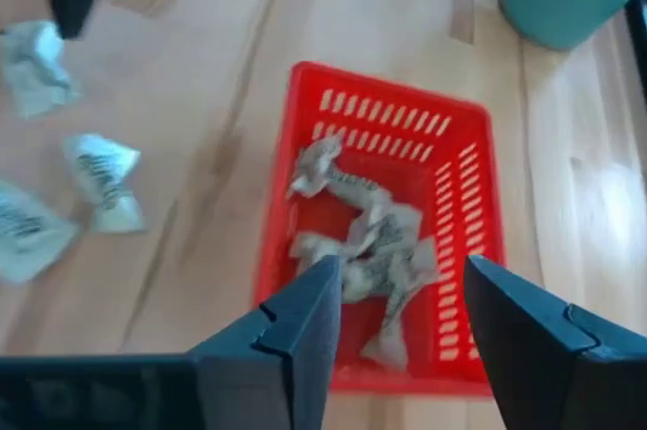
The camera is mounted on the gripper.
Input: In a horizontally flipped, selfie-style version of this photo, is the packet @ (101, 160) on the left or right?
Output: right
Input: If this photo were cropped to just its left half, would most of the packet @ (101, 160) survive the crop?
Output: yes
